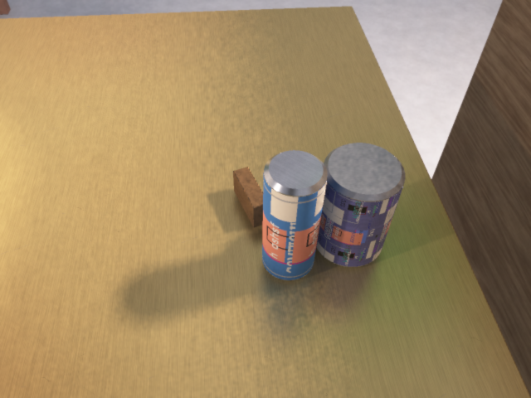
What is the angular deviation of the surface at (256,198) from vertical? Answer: 90 deg
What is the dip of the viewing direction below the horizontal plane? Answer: 49 deg
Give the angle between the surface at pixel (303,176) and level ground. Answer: 0 deg
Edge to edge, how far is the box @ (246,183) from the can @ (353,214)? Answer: 5.0 cm
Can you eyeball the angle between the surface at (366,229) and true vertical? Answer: 0 deg
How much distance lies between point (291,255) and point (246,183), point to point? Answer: 11.3 cm
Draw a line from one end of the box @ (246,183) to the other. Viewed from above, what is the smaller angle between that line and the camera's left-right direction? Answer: 66 deg
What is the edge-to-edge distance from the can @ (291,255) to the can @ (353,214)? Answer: 0.6 cm
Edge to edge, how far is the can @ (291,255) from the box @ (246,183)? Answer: 2.6 cm
